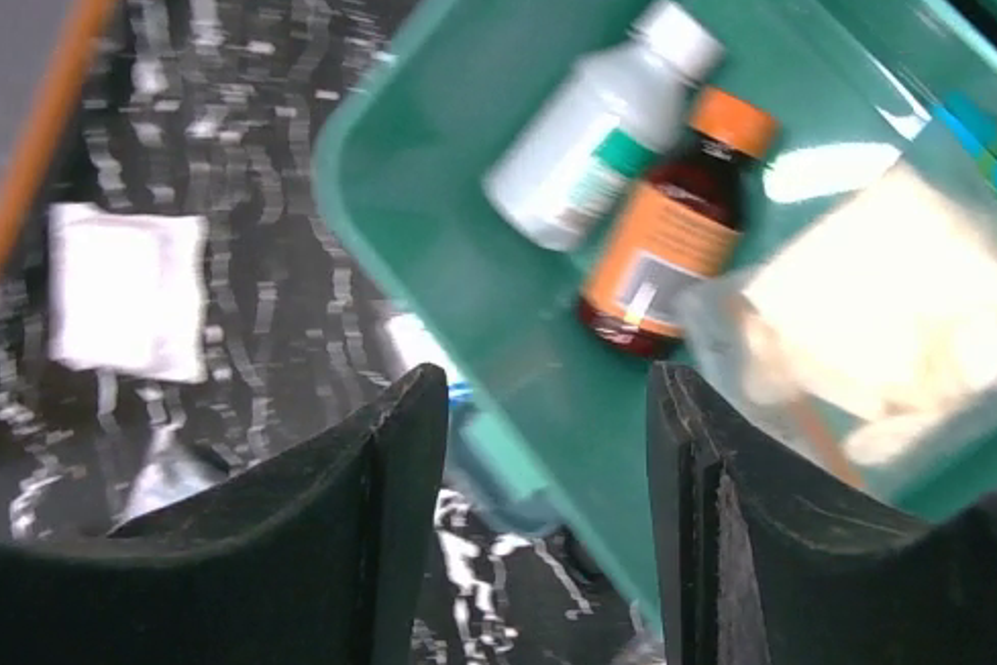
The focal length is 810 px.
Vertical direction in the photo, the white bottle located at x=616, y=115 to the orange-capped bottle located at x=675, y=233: down.
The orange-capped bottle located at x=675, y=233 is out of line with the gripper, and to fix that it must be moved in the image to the left.
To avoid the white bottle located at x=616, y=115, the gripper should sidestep left.
